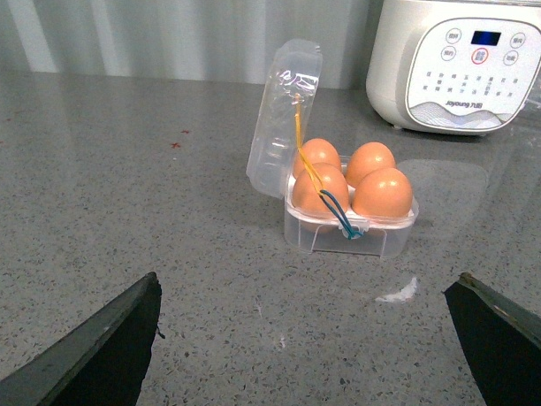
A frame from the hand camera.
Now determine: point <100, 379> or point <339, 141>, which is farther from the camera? point <339, 141>
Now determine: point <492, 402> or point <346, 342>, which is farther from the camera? point <346, 342>
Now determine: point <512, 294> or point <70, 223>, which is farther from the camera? point <70, 223>
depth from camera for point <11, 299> 21.6 cm
